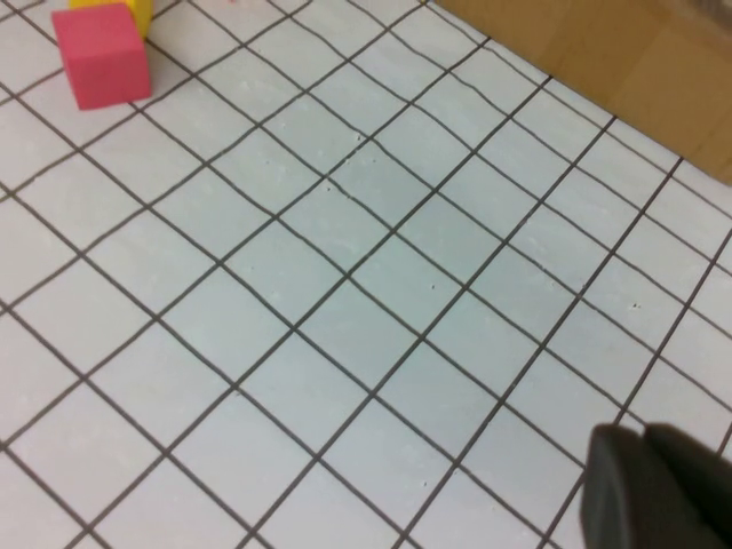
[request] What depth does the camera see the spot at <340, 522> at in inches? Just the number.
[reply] 11.2
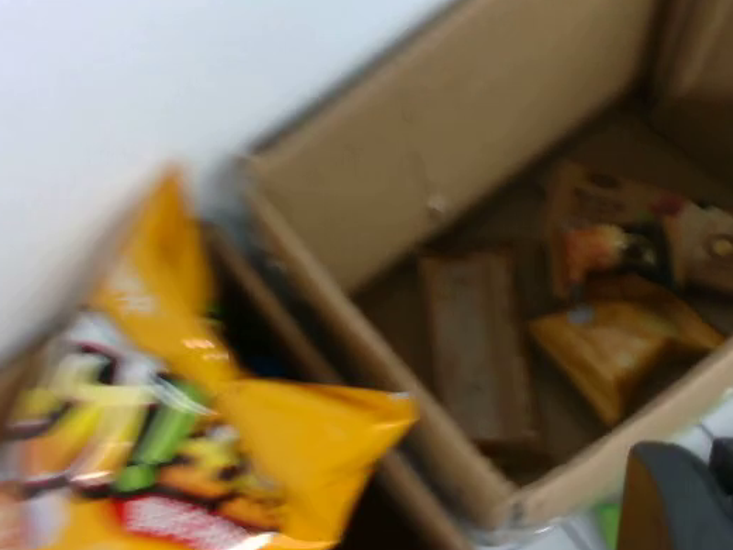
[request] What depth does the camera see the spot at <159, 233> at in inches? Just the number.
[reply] 14.0
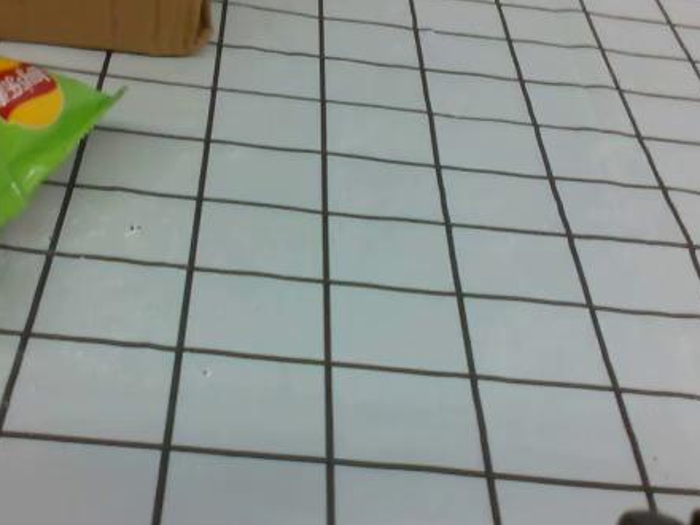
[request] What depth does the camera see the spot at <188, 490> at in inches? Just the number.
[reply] 10.4
